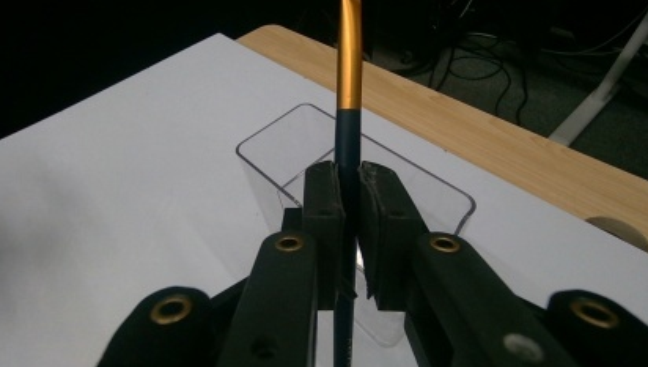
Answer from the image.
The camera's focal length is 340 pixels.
The estimated distance from the organizer at 302,144 to the surface at 324,16 is 54.9 inches.
Of the two, the surface at 428,48 and the organizer at 302,144, the one nearest the camera is the organizer at 302,144.
Given the surface at 224,60 and the surface at 326,218, the farther one from the lens is the surface at 224,60.
In the comparison between the surface at 154,235 and the surface at 313,128, the closer to the camera is the surface at 313,128.
The 3D distance between the surface at 428,48 and the surface at 224,60 comes to 53.2 inches.
